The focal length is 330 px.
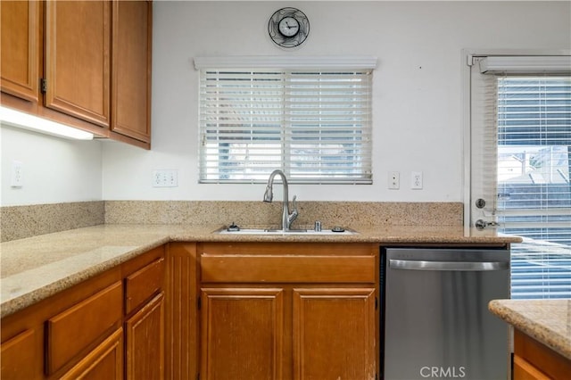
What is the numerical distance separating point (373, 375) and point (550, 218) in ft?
5.28

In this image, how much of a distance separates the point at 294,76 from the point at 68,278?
1765 millimetres

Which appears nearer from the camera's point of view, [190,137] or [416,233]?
[416,233]

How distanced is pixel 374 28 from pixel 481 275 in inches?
64.8

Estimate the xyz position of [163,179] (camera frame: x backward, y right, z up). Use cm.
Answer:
(-216, -81, 7)

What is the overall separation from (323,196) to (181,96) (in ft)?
3.78

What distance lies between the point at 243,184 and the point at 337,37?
45.8 inches

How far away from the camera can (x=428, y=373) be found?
62.6 inches

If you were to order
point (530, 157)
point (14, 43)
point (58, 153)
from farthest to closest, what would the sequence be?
point (530, 157), point (58, 153), point (14, 43)

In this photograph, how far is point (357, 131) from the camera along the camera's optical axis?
7.14 feet

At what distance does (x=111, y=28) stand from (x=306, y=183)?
1359 millimetres

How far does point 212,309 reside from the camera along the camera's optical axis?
159cm

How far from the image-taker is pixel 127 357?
3.94ft

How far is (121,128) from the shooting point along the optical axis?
1.72 meters

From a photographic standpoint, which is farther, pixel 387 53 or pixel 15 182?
pixel 387 53

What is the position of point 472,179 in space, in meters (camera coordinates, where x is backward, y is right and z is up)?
(-2.16, 1.24, 0.07)

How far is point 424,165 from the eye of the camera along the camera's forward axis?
2.17 meters

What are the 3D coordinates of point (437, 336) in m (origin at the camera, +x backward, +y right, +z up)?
(-1.59, 0.74, -0.72)

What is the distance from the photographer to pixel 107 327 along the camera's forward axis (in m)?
1.06

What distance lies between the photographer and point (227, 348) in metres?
1.58

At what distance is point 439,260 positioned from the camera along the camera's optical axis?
159 centimetres

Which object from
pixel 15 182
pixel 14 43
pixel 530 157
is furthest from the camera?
pixel 530 157

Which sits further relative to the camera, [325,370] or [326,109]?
[326,109]
